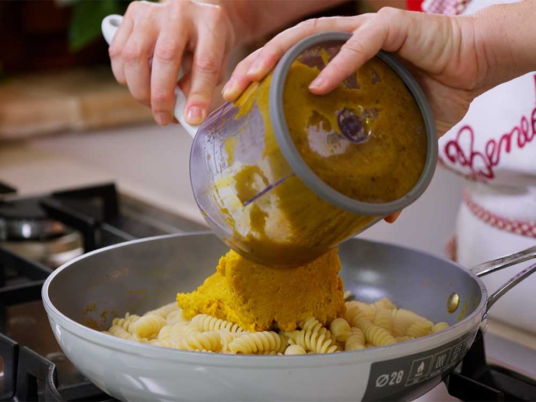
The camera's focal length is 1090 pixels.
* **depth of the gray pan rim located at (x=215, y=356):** 25.0 inches
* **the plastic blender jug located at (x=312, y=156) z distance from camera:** 25.4 inches
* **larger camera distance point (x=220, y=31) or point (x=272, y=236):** point (x=220, y=31)
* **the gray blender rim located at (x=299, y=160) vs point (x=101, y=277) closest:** the gray blender rim located at (x=299, y=160)
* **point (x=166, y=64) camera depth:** 34.8 inches
